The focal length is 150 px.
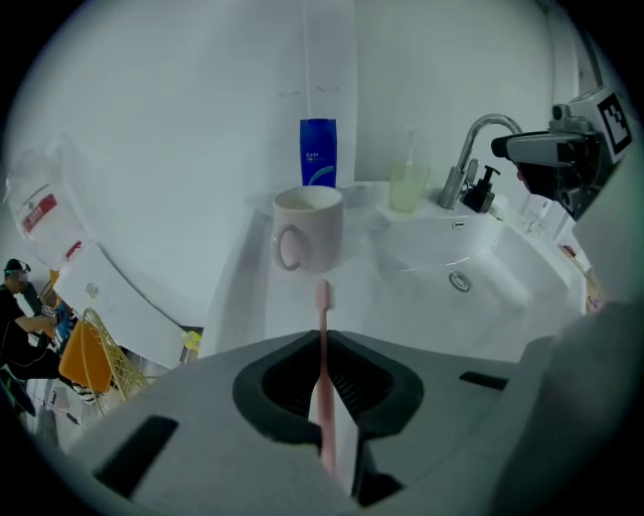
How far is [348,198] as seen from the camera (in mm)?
322

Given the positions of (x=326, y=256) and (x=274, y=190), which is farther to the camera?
(x=274, y=190)

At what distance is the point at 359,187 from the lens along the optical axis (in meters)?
0.316

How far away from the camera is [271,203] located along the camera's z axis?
1.037 feet

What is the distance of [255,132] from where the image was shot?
0.773 ft

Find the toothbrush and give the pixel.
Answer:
(324, 338)

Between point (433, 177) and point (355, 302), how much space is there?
0.600m

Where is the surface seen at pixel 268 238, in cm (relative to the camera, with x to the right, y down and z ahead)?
(-9.5, -3.1, 26.0)

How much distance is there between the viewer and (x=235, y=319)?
13.6cm

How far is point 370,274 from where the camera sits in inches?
7.82

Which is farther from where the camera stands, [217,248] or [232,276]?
[217,248]

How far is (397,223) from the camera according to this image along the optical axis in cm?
28.3

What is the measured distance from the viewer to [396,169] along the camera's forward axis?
0.833 ft

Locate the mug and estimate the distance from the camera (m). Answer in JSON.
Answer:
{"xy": [307, 230], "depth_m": 0.152}

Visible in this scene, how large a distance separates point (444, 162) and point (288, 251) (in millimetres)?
663

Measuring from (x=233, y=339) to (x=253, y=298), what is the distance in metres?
0.053

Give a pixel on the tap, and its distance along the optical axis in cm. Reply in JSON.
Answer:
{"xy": [453, 187], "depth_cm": 29.4}

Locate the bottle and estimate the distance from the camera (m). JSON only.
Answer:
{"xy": [317, 151], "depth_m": 0.195}

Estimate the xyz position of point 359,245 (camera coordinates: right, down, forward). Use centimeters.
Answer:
(6.3, -1.7, 24.7)

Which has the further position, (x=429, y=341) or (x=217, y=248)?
(x=217, y=248)

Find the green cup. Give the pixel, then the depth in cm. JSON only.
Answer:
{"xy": [407, 188], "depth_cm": 25.9}

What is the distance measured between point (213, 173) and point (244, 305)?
30.8 cm
